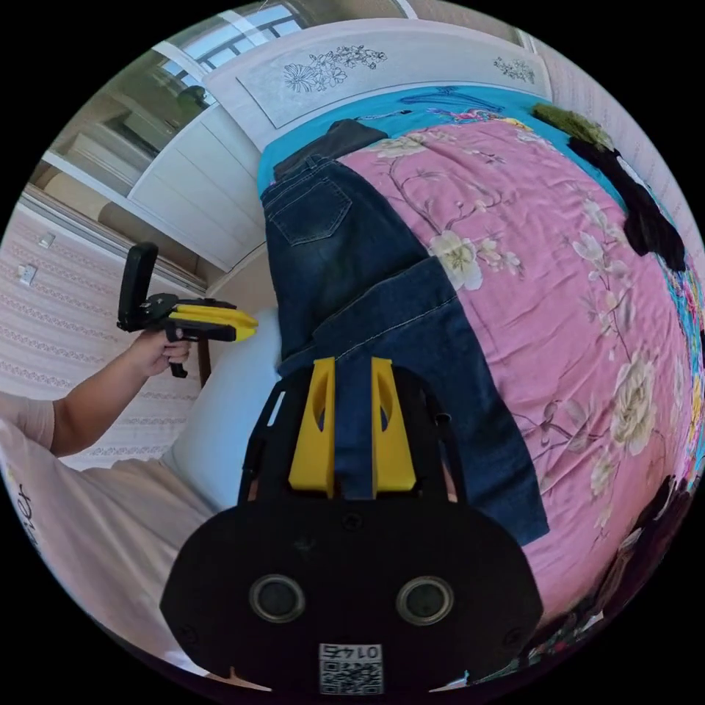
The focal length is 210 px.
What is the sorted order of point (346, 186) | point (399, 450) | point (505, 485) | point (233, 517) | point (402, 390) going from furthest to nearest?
1. point (346, 186)
2. point (505, 485)
3. point (402, 390)
4. point (399, 450)
5. point (233, 517)

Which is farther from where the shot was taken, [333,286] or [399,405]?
[333,286]

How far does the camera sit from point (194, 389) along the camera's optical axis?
3.112ft

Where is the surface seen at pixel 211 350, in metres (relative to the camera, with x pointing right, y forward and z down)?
(-0.887, 1.133, -0.046)

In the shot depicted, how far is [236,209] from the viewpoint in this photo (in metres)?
0.84

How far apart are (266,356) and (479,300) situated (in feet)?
0.97

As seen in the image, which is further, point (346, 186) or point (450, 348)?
point (346, 186)

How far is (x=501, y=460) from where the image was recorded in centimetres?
17.9

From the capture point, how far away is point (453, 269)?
229 millimetres

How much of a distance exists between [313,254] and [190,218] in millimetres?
1060

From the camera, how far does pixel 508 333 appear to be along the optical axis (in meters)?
0.20

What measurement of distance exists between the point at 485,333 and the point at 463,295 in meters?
0.05

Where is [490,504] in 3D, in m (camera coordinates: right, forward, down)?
(0.163, 0.171, 0.170)

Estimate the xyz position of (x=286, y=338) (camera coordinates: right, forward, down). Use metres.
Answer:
(-0.092, 0.284, -0.027)

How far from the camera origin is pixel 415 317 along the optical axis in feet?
0.73

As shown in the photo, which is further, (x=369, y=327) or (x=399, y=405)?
(x=369, y=327)

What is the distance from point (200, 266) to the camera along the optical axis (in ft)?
4.38

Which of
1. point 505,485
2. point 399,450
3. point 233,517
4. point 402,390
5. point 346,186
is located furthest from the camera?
point 346,186

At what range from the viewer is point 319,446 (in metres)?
0.07

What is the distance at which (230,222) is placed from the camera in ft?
2.94

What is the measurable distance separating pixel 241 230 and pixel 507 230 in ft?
4.23

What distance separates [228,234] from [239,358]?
112.2cm

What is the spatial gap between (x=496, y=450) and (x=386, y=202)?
0.36m
